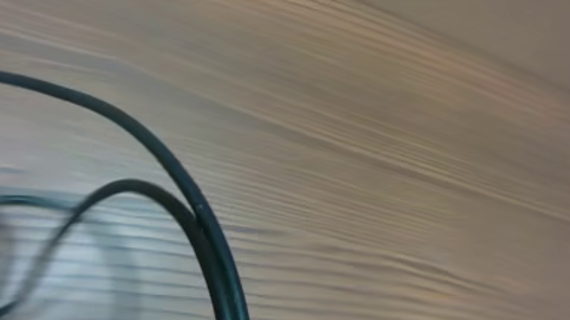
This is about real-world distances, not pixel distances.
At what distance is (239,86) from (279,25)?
0.079 m

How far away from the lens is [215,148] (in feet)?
1.230

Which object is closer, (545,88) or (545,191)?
(545,191)

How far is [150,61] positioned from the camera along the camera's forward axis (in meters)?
0.375

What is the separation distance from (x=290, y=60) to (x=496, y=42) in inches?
10.01

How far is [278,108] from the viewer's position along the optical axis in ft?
1.349

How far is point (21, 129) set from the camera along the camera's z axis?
0.318 metres

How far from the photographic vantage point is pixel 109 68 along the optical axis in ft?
1.175

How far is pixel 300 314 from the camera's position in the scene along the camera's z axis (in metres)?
0.361

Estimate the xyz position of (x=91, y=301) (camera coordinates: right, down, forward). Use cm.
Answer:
(-12.7, 9.3, 30.2)

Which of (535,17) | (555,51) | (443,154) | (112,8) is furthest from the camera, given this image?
(555,51)

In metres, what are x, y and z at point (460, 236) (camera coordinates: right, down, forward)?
(0.161, 0.071, 0.451)

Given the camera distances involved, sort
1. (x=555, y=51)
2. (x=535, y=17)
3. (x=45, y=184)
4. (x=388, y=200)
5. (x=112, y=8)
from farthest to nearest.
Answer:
1. (x=555, y=51)
2. (x=535, y=17)
3. (x=388, y=200)
4. (x=112, y=8)
5. (x=45, y=184)

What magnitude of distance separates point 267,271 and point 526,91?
1.252ft

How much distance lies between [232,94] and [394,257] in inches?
7.62

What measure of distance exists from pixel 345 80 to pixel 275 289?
8.02 inches

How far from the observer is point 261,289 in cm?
35.4

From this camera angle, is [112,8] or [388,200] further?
[388,200]

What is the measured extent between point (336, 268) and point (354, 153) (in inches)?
4.13

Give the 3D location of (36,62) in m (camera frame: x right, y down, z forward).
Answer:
(-0.179, -0.070, 0.337)

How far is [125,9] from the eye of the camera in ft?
1.248

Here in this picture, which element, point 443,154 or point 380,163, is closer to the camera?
point 380,163

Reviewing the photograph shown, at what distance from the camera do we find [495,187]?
48.9 cm
